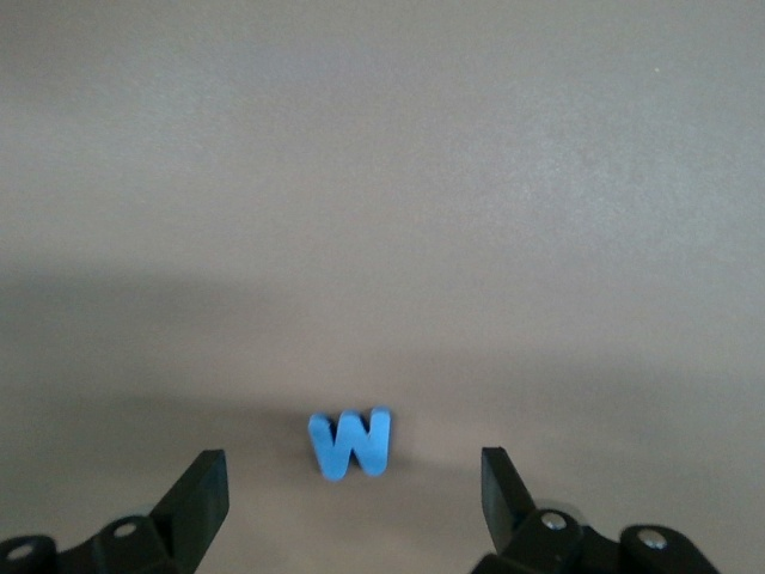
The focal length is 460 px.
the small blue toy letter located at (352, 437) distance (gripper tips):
5.6 cm
